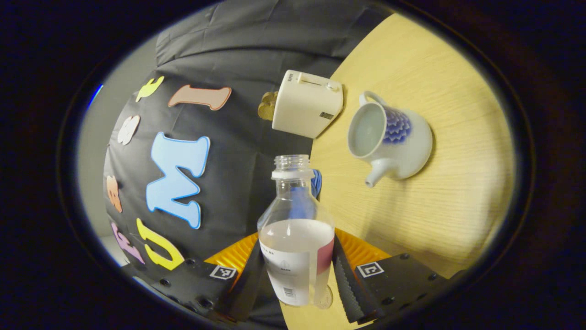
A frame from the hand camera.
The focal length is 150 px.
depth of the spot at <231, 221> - 18.4 in.
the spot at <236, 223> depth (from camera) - 18.5 in.
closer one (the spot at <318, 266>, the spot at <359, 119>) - The spot at <318, 266>.
